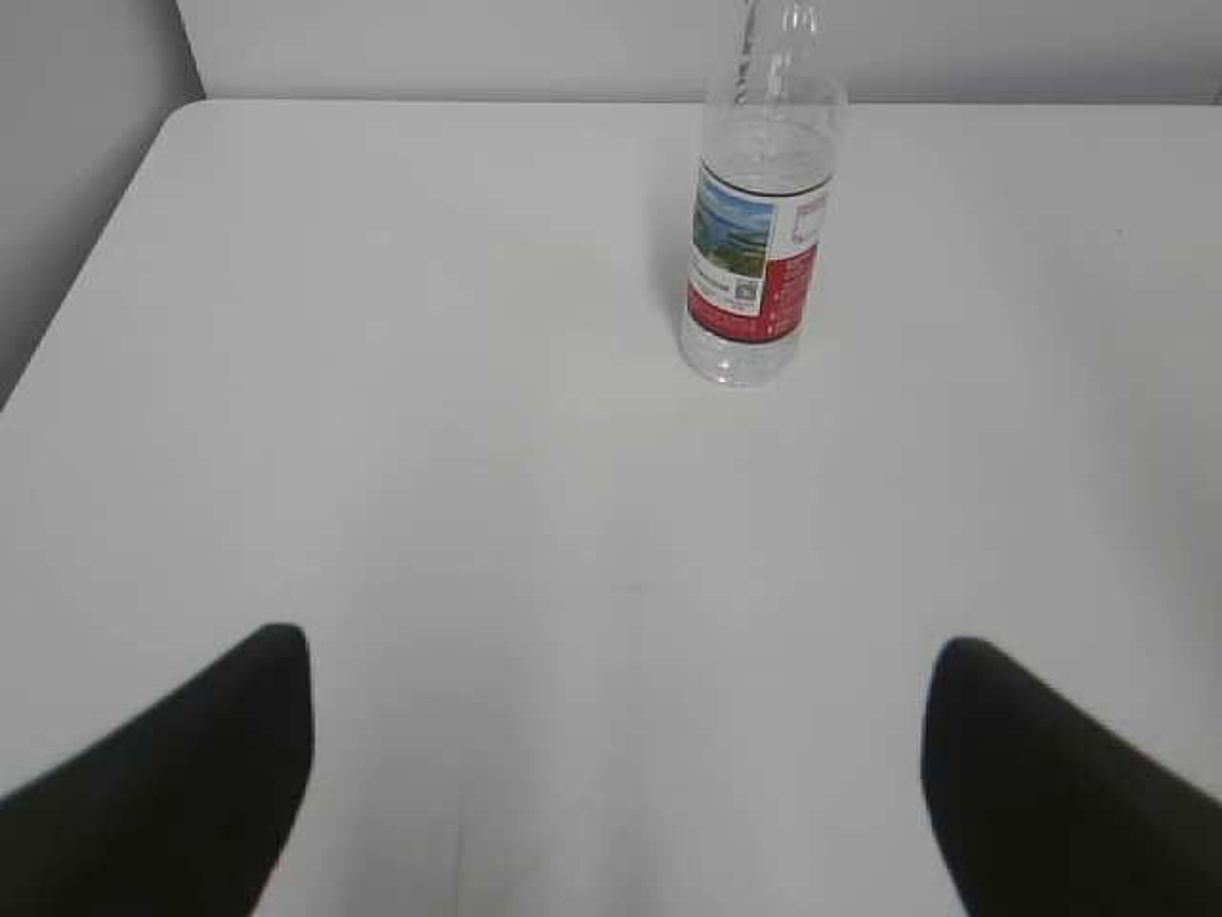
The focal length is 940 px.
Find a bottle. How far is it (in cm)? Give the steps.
Location: (764, 251)
Edges: (695, 184), (828, 199)
Apparent size = √((828 - 695)² + (199 - 184)²) = 134 px
Real size ≈ 6.0 cm
Distance = focal length · real size / apparent size = 940 · 6.0 / 134 = 42.1 cm
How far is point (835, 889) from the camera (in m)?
0.326
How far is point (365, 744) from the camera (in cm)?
36.0
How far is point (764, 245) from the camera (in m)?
0.425
